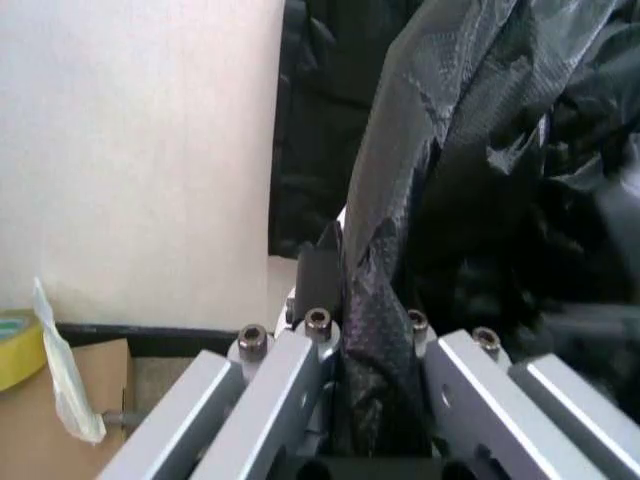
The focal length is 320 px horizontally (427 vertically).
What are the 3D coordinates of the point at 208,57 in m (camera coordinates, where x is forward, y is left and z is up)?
(0.367, 0.126, 0.158)

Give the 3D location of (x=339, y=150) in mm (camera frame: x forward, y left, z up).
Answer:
(397, -25, 84)

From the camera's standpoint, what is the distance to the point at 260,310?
0.543m

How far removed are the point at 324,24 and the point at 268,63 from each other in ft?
0.248

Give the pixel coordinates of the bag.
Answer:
(420,150)

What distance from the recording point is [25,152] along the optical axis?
0.383m

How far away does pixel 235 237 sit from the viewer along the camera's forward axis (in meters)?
0.472

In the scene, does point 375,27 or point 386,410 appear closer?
point 386,410

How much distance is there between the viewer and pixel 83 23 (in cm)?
33.7

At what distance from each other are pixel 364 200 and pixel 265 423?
0.199 feet

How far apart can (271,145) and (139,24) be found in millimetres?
173

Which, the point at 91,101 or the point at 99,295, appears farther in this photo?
the point at 99,295

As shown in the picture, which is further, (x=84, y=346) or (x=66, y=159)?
(x=84, y=346)

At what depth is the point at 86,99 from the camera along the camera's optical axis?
1.207 ft

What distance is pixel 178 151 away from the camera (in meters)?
0.407

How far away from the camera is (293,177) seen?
411mm

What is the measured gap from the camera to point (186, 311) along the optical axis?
20.56 inches

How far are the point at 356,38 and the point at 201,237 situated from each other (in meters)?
0.287
